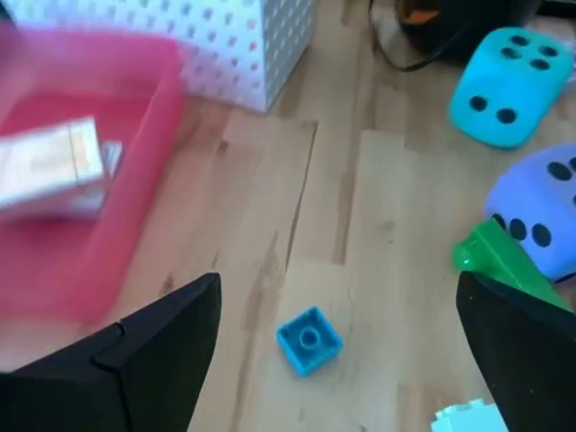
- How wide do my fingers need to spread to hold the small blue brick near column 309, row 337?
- 1.4 inches
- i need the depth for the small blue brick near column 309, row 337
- 10.0 inches
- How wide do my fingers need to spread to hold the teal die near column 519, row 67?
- 3.1 inches
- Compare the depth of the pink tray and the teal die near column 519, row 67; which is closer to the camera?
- The teal die
